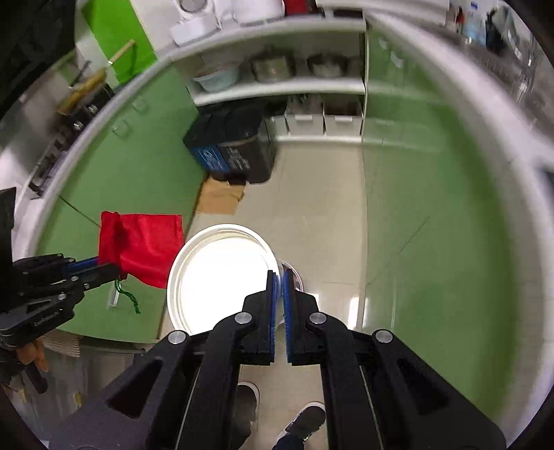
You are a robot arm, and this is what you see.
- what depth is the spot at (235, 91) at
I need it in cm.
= 97.9
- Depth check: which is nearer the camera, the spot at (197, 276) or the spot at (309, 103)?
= spot at (197, 276)
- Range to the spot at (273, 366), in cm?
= 73.0
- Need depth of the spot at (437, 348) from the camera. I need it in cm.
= 16.9
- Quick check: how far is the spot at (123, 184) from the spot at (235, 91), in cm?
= 75.2
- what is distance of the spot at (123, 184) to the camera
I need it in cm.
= 65.2
